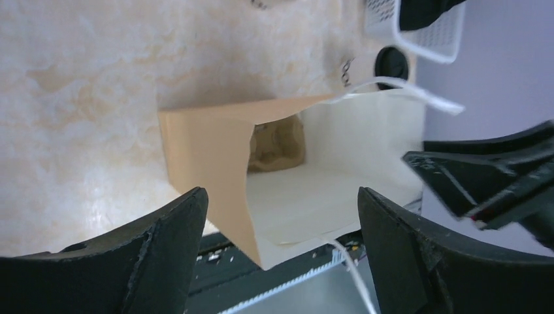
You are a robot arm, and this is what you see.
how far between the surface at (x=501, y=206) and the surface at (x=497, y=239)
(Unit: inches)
23.3
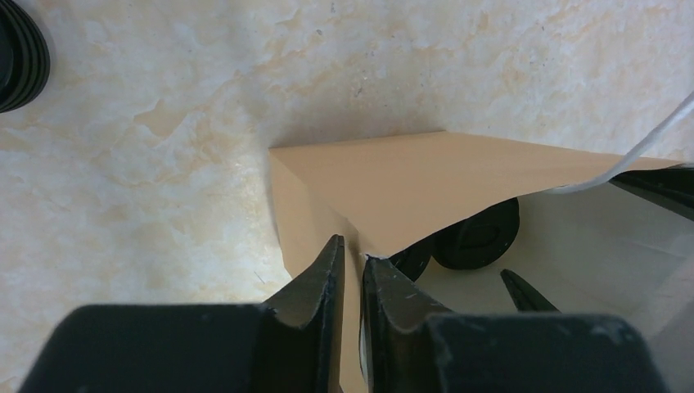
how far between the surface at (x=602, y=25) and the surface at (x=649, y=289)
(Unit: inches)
15.2
